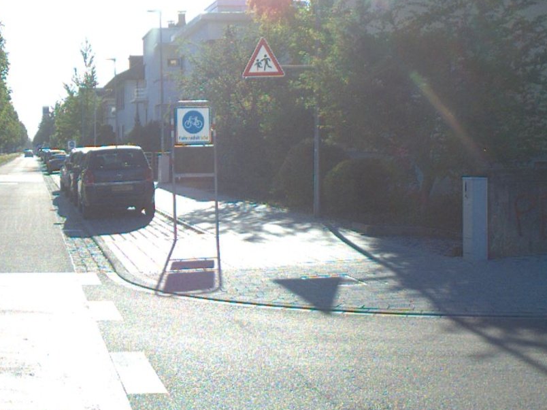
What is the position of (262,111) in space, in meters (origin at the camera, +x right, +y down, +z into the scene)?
(-0.35, -2.82, 34.56)

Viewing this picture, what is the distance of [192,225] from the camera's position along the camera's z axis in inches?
866

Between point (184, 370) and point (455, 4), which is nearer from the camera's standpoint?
point (184, 370)

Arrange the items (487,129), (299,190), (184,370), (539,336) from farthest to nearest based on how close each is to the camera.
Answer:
(299,190)
(487,129)
(539,336)
(184,370)

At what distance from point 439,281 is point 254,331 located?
3.56 metres

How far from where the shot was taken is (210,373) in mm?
7622

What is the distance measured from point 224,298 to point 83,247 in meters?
7.52

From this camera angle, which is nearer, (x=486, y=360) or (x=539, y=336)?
(x=486, y=360)

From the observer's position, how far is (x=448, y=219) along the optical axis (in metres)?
19.9

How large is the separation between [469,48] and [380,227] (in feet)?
12.5

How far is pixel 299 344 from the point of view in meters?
8.72

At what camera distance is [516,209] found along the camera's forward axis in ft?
45.6

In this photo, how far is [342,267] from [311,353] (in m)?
5.40

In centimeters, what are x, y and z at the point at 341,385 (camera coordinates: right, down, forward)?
(43, 111, 724)

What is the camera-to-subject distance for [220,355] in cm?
817

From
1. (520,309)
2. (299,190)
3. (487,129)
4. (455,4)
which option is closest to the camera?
(520,309)

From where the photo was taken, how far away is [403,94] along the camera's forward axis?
2033cm

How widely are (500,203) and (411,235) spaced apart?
15.6 ft

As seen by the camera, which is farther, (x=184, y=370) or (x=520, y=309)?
(x=520, y=309)

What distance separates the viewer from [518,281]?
12022mm

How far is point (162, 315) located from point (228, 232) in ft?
29.3

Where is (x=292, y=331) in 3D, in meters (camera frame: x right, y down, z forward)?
(0.16, 1.03, 9.50)

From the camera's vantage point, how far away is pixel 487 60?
2202 cm
